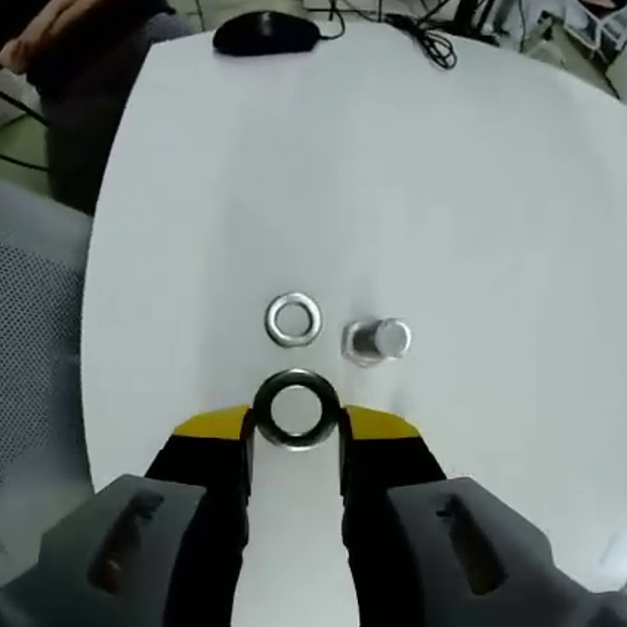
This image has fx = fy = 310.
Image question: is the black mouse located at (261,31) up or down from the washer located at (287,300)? up
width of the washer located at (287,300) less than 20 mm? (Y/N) N.
